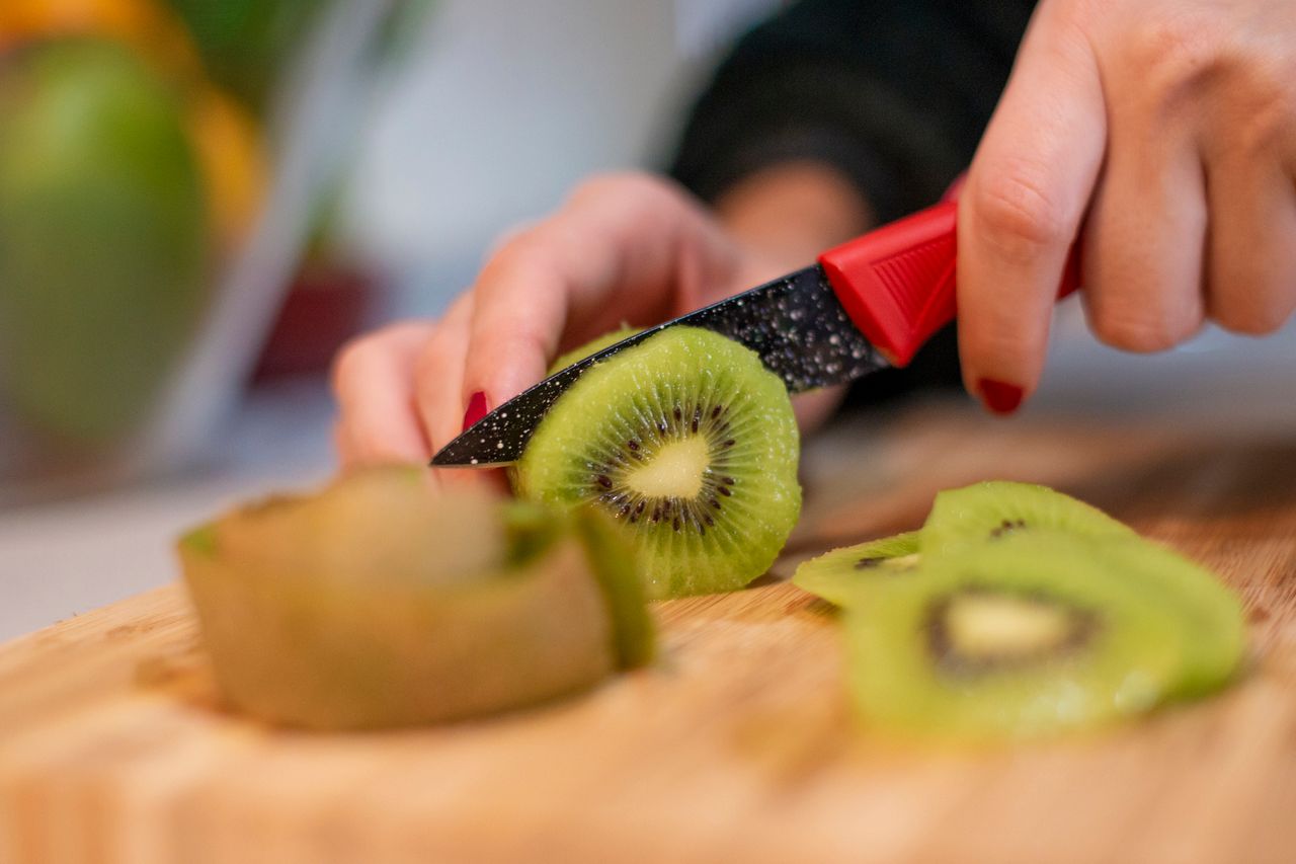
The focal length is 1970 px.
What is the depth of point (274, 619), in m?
0.27
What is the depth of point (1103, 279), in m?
0.38
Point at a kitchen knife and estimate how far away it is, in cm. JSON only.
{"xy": [790, 324], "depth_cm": 36.2}
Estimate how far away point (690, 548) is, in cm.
33.9
